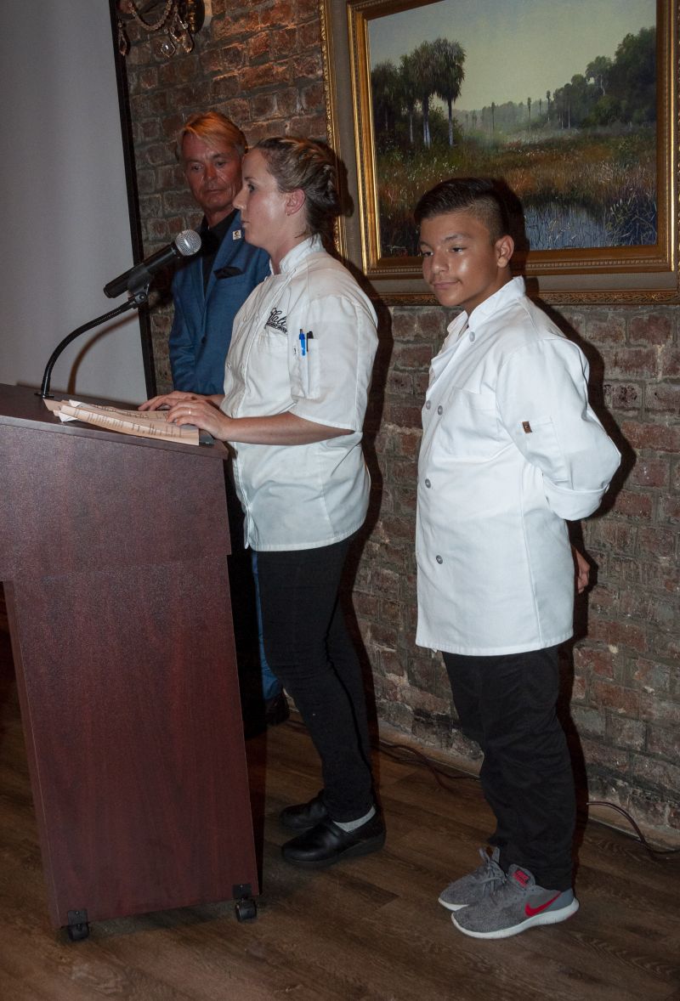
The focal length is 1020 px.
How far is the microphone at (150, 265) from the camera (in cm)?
213.3
